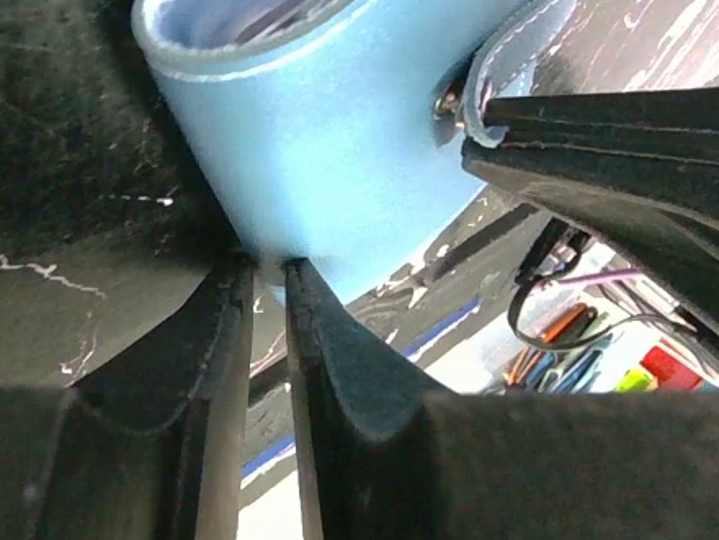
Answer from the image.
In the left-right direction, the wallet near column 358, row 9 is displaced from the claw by 1.2cm right.
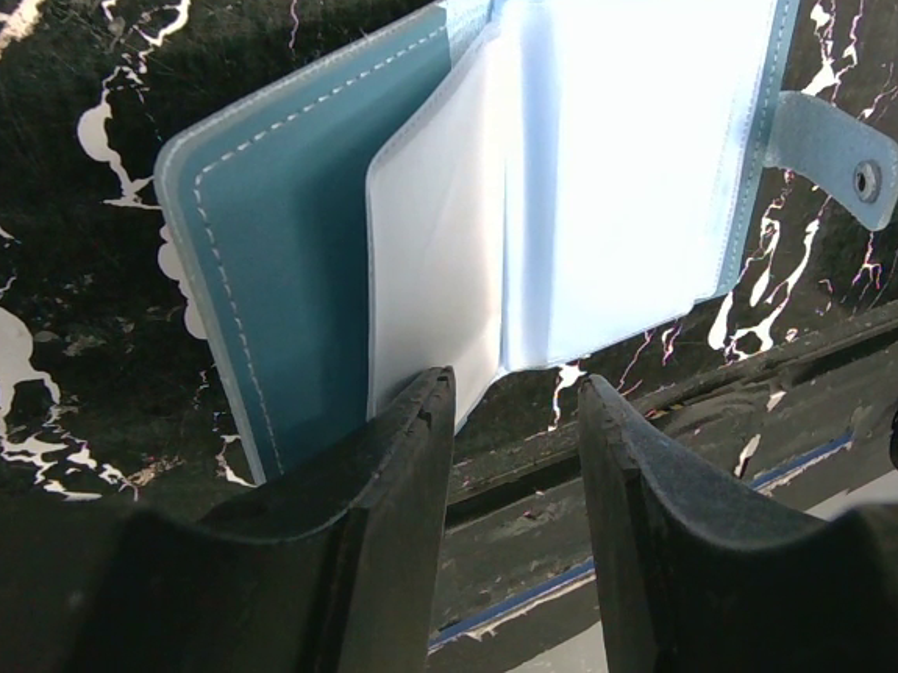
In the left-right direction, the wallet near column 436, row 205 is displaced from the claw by 1.5cm left.
